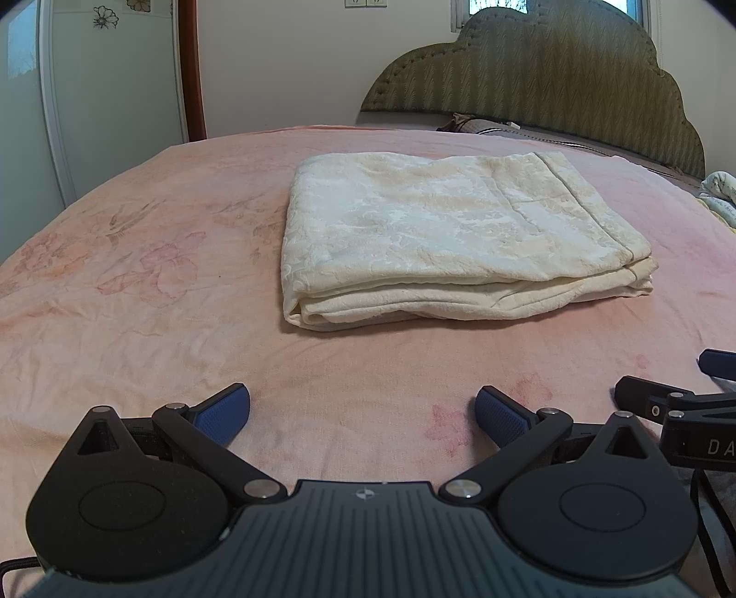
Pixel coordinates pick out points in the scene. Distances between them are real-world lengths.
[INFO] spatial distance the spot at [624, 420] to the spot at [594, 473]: 3.1 cm.
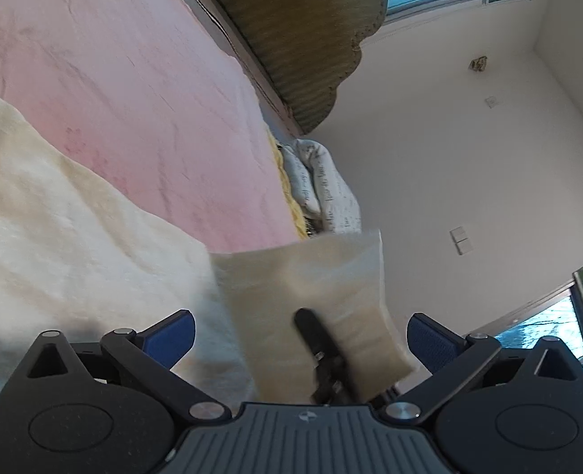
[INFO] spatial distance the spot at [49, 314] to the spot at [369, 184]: 208.4 cm.
